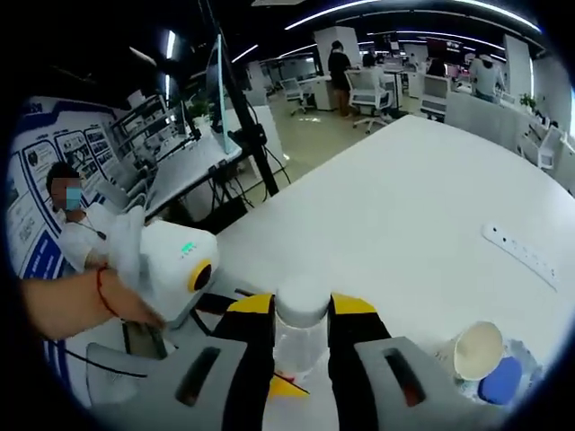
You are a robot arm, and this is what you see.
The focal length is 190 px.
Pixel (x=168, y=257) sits 3.8 inches from the camera.
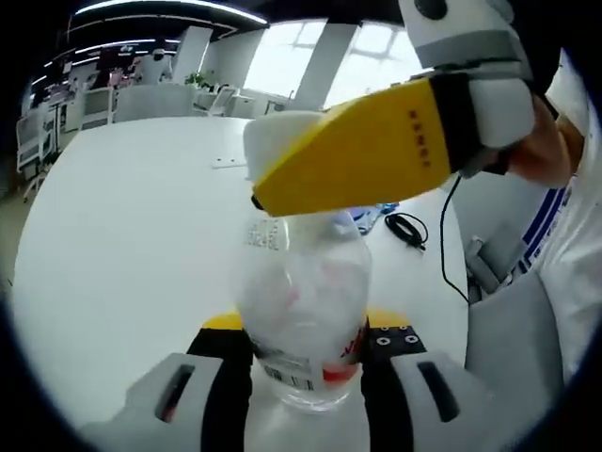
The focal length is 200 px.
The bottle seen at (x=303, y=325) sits 2.6 inches from the camera.
